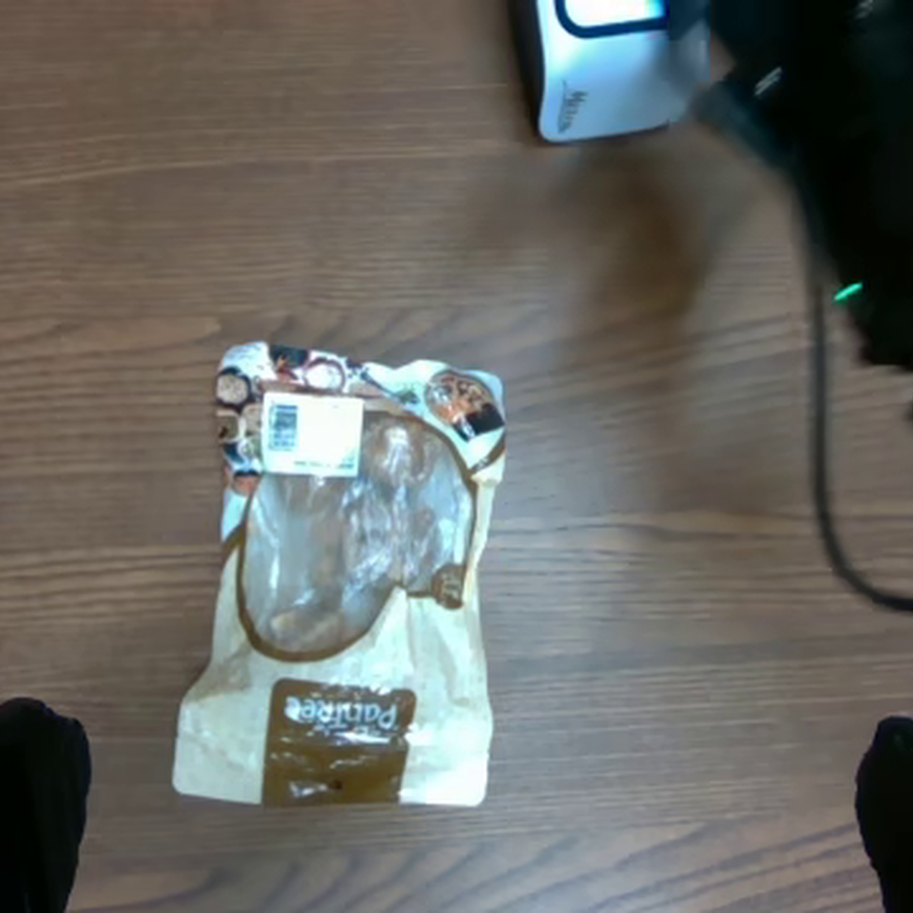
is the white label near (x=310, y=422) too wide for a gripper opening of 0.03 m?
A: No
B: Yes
B
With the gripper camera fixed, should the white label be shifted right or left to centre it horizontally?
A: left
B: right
B
